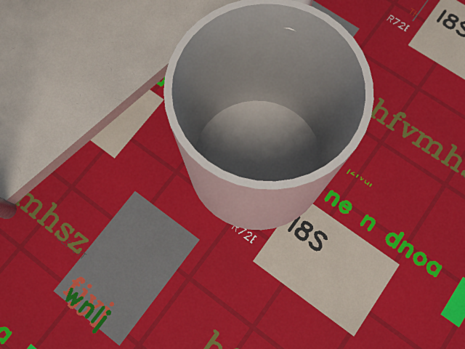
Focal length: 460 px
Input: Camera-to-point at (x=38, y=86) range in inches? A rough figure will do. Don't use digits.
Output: Eleven inches.
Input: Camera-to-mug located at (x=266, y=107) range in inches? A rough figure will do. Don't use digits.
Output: Eleven inches.
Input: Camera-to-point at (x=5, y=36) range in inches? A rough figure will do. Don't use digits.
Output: Eleven inches.
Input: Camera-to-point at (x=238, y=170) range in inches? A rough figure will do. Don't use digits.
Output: Ten inches.
